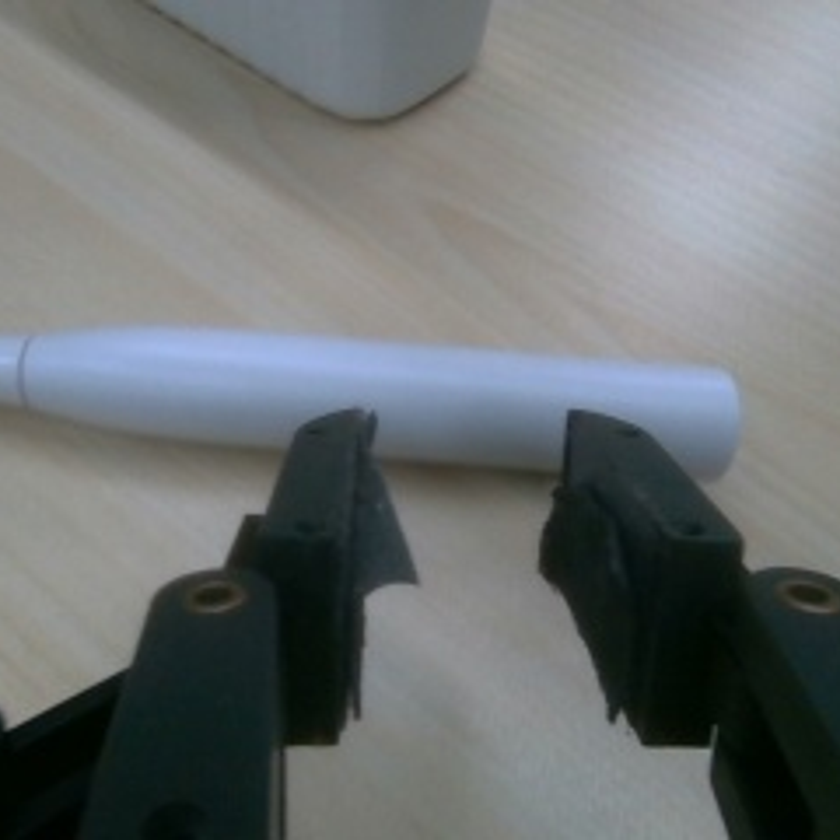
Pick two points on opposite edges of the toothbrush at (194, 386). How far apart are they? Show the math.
Real size ≈ 2.3 cm
Endpoints: (191, 439), (199, 331)
Size in the image = √((199 − 191)² + (439 − 331)²) = 108 px
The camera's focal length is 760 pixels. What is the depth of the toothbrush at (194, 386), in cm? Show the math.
Depth = focal length × real size / size in the image = 760 × 2.3 / 108 = 16.2 cm
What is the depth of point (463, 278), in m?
0.205
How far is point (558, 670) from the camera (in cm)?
15.1
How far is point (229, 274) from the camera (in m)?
0.198
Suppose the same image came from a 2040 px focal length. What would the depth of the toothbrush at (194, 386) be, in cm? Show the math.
Depth = focal length × real size / size in the image = 2040 × 2.3 / 108 = 43.4 cm
